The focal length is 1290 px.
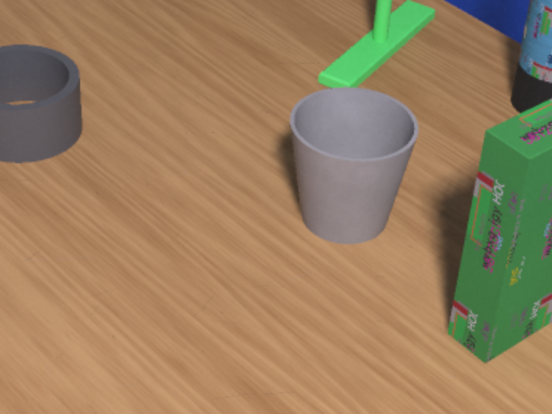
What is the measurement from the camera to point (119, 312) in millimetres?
866

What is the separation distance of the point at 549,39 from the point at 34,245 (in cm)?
43.4

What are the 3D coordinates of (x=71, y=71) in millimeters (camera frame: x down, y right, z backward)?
(-104, -157, -1004)

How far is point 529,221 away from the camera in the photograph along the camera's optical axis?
77.8cm

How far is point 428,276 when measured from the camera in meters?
0.910

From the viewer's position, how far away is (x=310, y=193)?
91.2cm

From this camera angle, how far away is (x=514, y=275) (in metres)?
0.803

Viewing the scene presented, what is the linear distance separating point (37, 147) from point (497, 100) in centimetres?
38.7

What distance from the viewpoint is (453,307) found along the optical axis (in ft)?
2.782

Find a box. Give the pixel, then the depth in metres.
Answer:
(531, 220), 0.780 metres

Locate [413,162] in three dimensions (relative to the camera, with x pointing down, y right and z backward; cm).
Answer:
(-3.5, 10.9, -101.6)

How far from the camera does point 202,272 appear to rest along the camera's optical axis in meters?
0.902

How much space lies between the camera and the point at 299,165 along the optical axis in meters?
0.908

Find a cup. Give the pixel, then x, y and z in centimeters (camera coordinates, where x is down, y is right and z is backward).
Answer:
(347, 184), at (-1.5, 5.0, -88.7)
